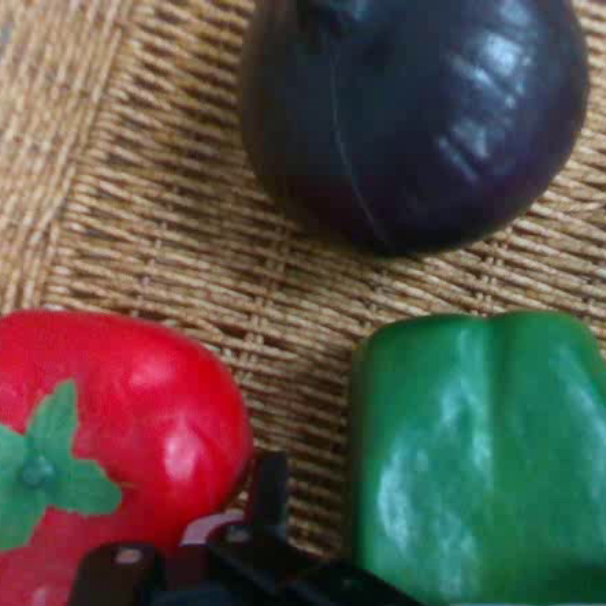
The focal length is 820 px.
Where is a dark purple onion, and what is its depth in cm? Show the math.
Position in the image: (411, 111)
Endpoints: (242, 128), (580, 128)
Size in the image = 580 - 242 = 338 px
Physical size ≈ 7.7 cm
Distance from the camera = focal length * physical size / size in the image = 820 * 7.7 / 338 = 18.7 cm
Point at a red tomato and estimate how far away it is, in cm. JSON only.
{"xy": [70, 465], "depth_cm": 16.6}
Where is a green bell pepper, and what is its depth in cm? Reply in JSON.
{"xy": [501, 452], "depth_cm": 17.0}
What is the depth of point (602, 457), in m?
0.169
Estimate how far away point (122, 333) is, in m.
0.176
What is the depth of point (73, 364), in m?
0.170
